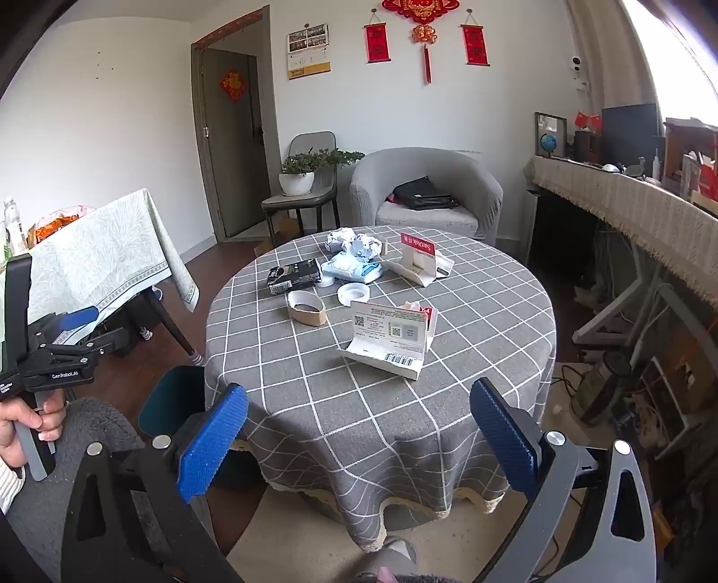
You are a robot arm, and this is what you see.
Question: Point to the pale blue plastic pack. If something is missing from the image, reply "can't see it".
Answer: (355,269)

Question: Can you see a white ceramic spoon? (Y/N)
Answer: N

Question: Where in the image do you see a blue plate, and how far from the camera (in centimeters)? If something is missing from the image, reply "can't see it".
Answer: can't see it

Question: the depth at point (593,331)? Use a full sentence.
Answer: From the lens, point (593,331) is about 83 cm away.

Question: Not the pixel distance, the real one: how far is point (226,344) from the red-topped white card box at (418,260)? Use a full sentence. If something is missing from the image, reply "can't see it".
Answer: Going straight from point (226,344) to the red-topped white card box at (418,260) covers 28 cm.

